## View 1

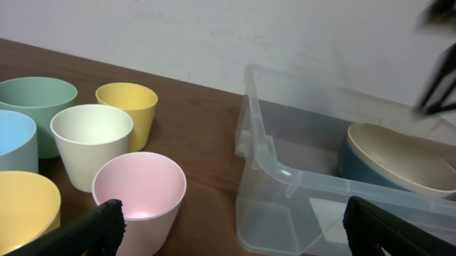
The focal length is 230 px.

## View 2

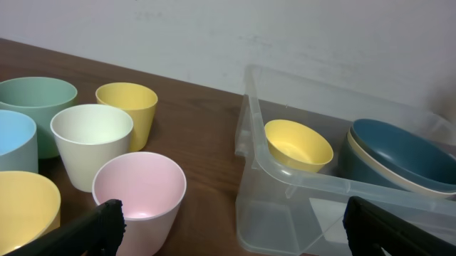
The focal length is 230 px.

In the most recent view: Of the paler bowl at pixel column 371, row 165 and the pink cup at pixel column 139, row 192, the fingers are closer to the pink cup.
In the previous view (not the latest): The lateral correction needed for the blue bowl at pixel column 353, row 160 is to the right.
